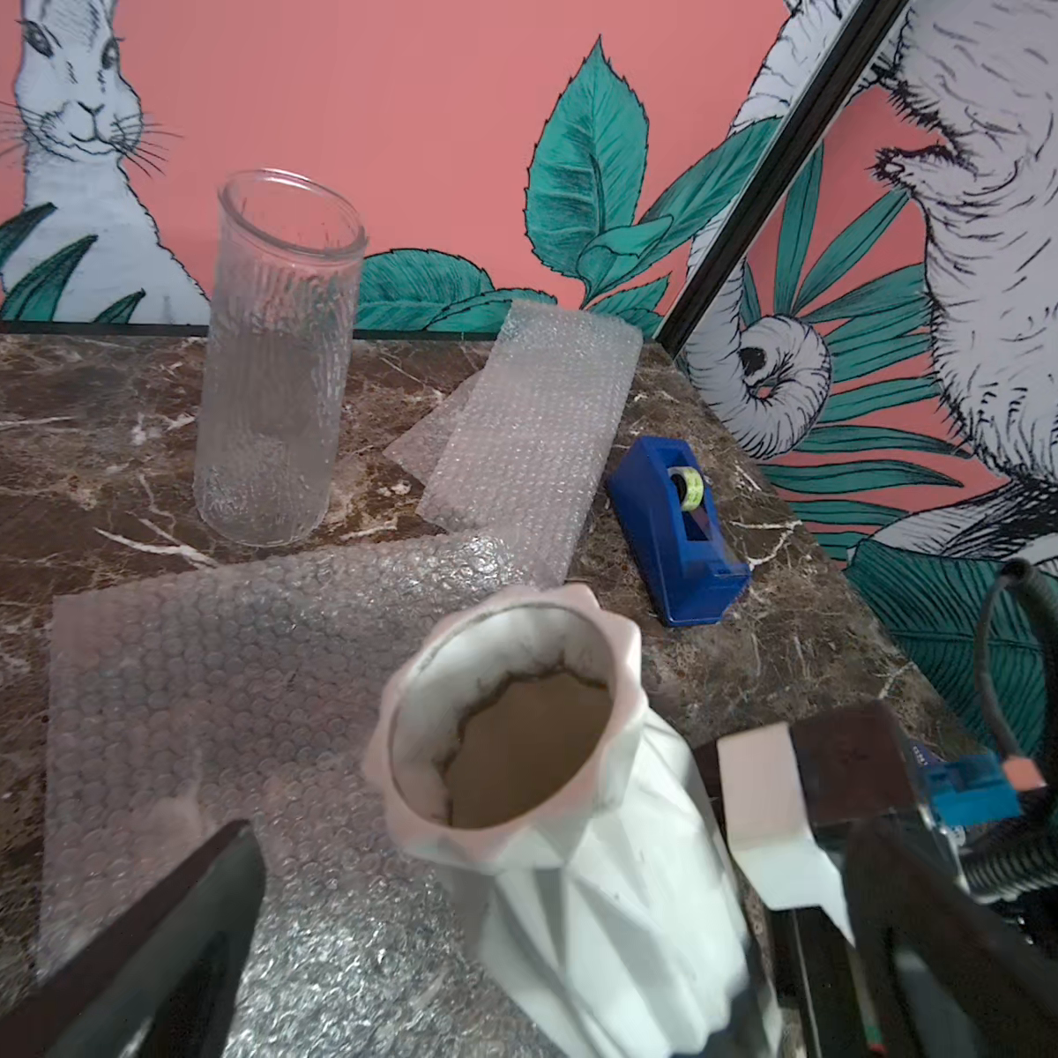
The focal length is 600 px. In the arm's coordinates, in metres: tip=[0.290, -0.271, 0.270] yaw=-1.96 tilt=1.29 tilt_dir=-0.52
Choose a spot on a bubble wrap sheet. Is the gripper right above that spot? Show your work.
Bubble wrap sheet: pixel (514, 482)
Where the gripper would land: (308, 1041)
Gap right in the image ≈ 0.071 m
Gap up in the image ≈ 0.349 m
Image right, in the arm's axes = (cos(yaw), sin(yaw)) = (cos(-1.96), sin(-1.96)) = (-0.379, -0.925)
Image up, in the arm's axes = (-sin(yaw), cos(yaw)) = (0.925, -0.379)
Move = gap right * image right + gap up * image up = 0.071 * (-0.379, -0.925) + 0.349 * (0.925, -0.379) = (0.296, -0.198) m
Goal = tip + move = (0.290, -0.271) + (0.296, -0.198) = (0.586, -0.469) m
Distance to move = sqrt(0.296^2 + (-0.198)^2) = 0.356 m
Lined up (within 0.02 m)? 0.356 >= 0.02, so no
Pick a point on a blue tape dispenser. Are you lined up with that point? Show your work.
Blue tape dispenser: pixel (661, 497)
Where the gripper would land: (308, 1041)
Gap right in the image ≈ 0.186 m
Gap up in the image ≈ 0.334 m
Image right, in the arm's axes = (cos(yaw), sin(yaw)) = (cos(-1.96), sin(-1.96)) = (-0.379, -0.925)
Image up, in the arm's axes = (-sin(yaw), cos(yaw)) = (0.925, -0.379)
Move = gap right * image right + gap up * image up = 0.186 * (-0.379, -0.925) + 0.334 * (0.925, -0.379) = (0.238, -0.299) m
Goal = tip + move = (0.290, -0.271) + (0.238, -0.299) = (0.528, -0.570) m
Distance to move = sqrt(0.238^2 + (-0.299)^2) = 0.382 m
Lined up (within 0.02 m)? 0.382 >= 0.02, so no
